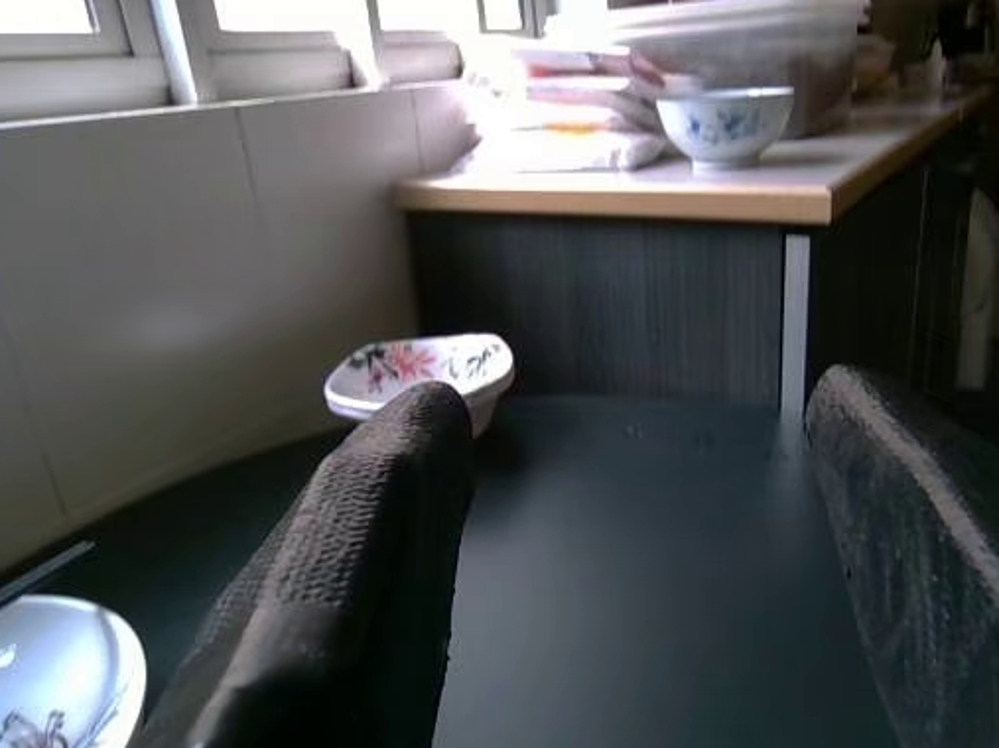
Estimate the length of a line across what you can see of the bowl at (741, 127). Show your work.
Real size ≈ 9.7 cm
Edges: (666, 133), (784, 125)
Size in pixels = √((784 − 666)² + (133 − 125)²) = 118 px
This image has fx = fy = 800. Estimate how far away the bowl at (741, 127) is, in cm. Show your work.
Depth = focal length × real size ÷ size in pixels = 800 × 9.7 ÷ 118 = 65.8 cm
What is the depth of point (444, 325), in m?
0.81
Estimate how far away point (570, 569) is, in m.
0.43
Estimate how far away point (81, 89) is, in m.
0.59
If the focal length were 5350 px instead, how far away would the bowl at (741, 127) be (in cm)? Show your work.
Depth = focal length × real size ÷ size in pixels = 5350 × 9.7 ÷ 118 = 439.8 cm
